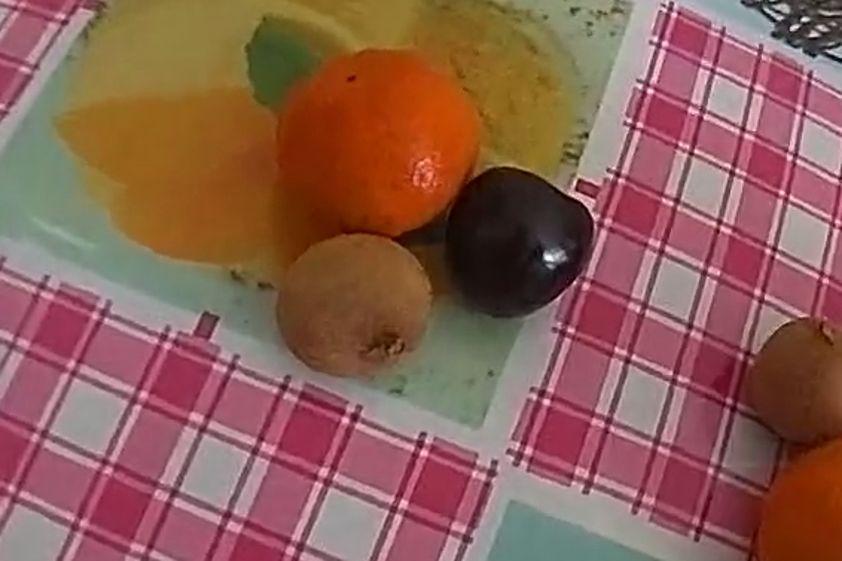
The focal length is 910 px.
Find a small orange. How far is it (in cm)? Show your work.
Pixel: (380, 137)
Edge pixels: (297, 83), (453, 197)
Apparent size = √((453 − 297)² + (197 − 83)²) = 193 px
Physical size ≈ 3.5 cm
Depth = focal length × physical size ÷ apparent size = 910 × 3.5 ÷ 193 = 16.5 cm
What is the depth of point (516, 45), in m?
0.194
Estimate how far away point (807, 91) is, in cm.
20.0
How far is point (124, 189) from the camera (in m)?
0.175
